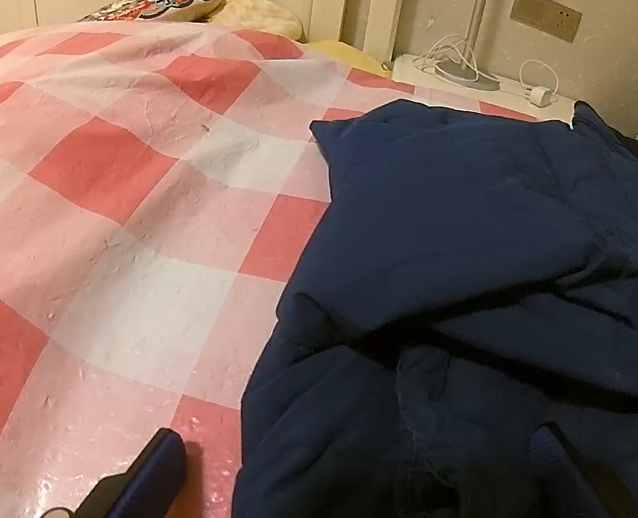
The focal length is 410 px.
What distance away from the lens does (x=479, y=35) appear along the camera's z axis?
0.852m

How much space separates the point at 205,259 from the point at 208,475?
3.53 inches

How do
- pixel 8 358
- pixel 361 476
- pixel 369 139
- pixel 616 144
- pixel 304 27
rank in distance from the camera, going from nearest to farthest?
pixel 361 476, pixel 8 358, pixel 369 139, pixel 616 144, pixel 304 27

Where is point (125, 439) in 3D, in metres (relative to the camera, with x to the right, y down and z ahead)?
(-0.062, 0.054, 0.111)

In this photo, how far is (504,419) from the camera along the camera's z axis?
96 millimetres

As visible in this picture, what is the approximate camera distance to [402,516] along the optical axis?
83 mm

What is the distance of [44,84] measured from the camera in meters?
0.192

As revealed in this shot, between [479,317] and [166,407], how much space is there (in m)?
0.099

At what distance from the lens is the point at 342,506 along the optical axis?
0.084 meters

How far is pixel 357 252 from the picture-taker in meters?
0.112

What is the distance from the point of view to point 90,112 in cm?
19.3

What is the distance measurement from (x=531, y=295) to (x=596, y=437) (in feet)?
0.158

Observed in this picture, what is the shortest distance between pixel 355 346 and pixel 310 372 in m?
0.014

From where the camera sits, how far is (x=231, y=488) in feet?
0.346

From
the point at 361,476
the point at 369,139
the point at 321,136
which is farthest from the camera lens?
the point at 321,136

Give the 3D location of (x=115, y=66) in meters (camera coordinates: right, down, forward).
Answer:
(-0.134, -0.131, 0.228)

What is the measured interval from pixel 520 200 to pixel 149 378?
0.438 feet

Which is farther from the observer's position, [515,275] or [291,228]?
[291,228]

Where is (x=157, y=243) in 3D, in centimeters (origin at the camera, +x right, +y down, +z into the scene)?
(-7.0, -0.8, 17.1)

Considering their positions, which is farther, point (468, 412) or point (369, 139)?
point (369, 139)

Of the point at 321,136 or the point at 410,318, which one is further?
the point at 321,136

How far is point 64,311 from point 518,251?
0.503 ft

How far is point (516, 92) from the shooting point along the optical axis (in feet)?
2.647
